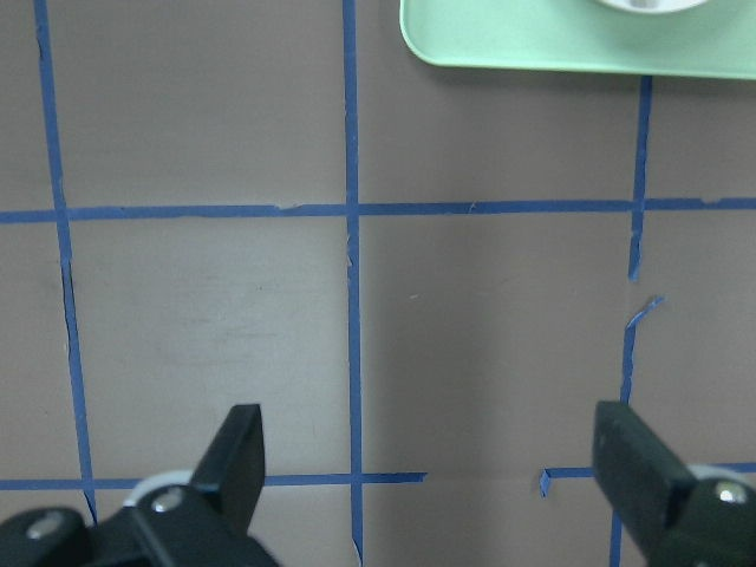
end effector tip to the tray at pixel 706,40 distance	43.5 cm
